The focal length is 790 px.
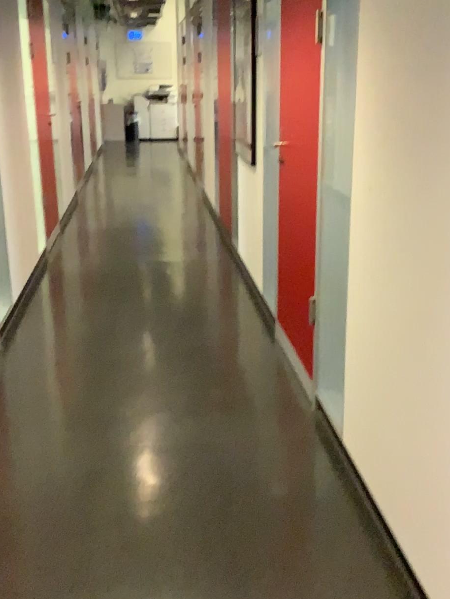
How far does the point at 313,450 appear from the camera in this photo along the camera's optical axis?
9.75 ft

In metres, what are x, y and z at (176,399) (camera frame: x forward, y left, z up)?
(3.48, 0.21, -0.44)

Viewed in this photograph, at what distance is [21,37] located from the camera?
4.92 metres

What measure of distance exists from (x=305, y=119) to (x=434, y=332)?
1.98 m

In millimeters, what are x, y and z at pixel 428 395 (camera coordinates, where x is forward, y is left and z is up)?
(2038, -526, -249)

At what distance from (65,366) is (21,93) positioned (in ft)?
6.41

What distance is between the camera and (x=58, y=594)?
2.19 metres

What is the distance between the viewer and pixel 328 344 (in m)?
3.21

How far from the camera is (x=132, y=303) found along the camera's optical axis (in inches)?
191

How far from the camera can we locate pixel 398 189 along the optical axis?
2231 mm

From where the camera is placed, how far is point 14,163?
184 inches

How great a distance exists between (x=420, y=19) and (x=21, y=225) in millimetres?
3360

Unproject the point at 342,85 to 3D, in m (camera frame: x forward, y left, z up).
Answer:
(2.92, -0.44, 0.79)

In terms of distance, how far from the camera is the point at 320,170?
125 inches

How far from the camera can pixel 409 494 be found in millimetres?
2236

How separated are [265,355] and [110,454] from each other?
1.23 meters
